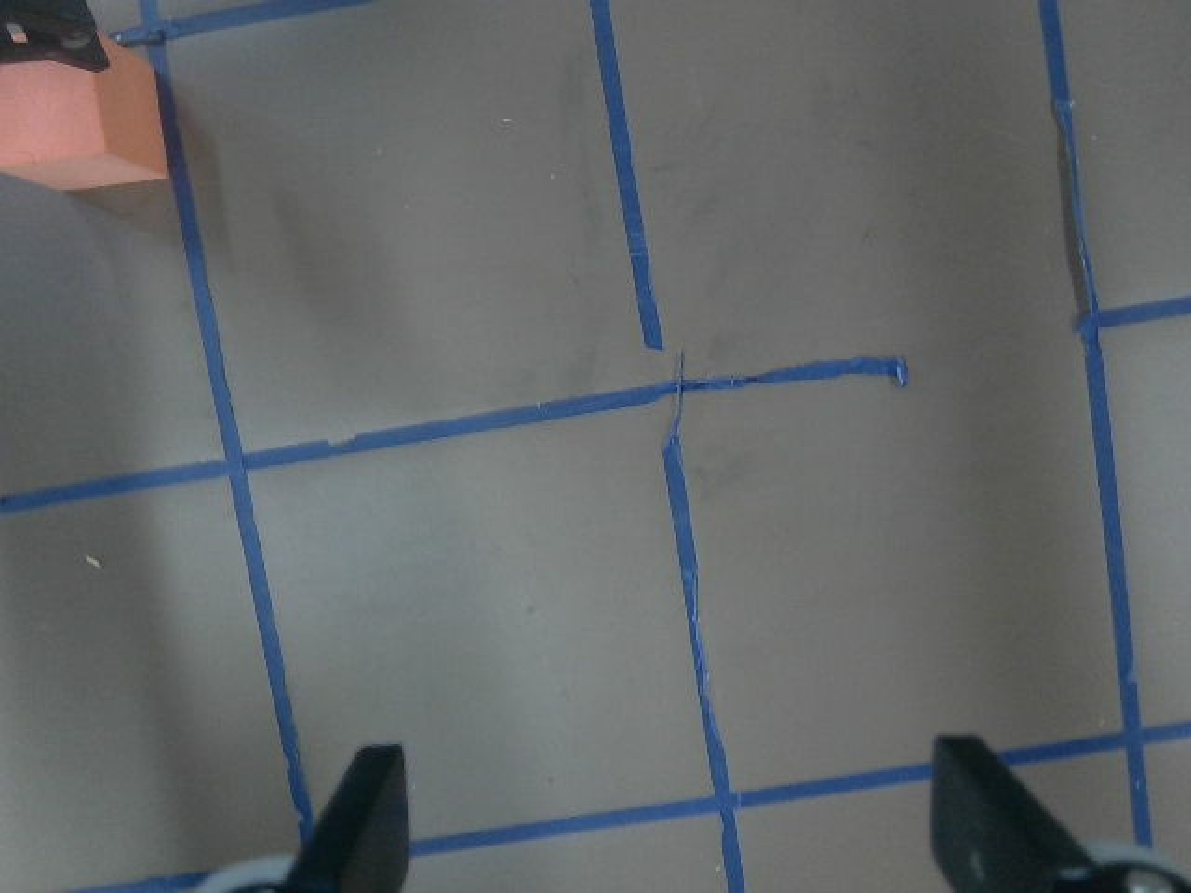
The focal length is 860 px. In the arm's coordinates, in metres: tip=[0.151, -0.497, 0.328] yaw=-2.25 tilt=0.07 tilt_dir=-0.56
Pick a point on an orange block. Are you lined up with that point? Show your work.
Orange block: at (80, 129)
Spot straight below the gripper: (631, 532)
Error right in the picture ~ -0.261 m
Error up in the picture ~ 0.211 m
Picture right, in the arm's axes = (cos(yaw), sin(yaw)) = (cos(-2.25), sin(-2.25)) = (-0.628, -0.778)
Picture up, in the arm's axes = (-sin(yaw), cos(yaw)) = (0.778, -0.628)
Move = error right * picture right + error up * picture up = -0.261 * (-0.628, -0.778) + 0.211 * (0.778, -0.628) = (0.328, 0.071) m
Goal = tip + move = (0.151, -0.497) + (0.328, 0.071) = (0.479, -0.426) m
Distance to move = sqrt(0.328**2 + 0.071**2) = 0.336 m
Lined up (within 0.02 m)? 0.336 >= 0.02, so no
